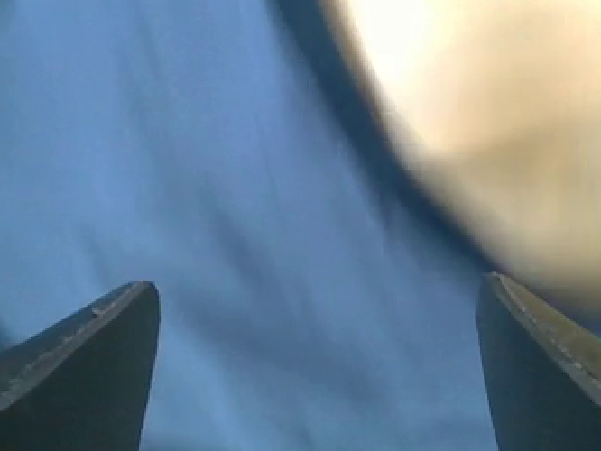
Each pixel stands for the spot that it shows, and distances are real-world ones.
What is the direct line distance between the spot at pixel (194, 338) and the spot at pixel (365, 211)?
approximately 8.5 cm
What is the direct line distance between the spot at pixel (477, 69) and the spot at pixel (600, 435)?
approximately 15.0 cm
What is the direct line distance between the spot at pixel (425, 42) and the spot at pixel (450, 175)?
approximately 4.2 cm
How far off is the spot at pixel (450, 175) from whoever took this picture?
approximately 22.1 cm
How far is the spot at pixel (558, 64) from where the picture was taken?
approximately 20.2 cm
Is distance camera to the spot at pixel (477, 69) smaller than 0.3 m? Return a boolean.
true
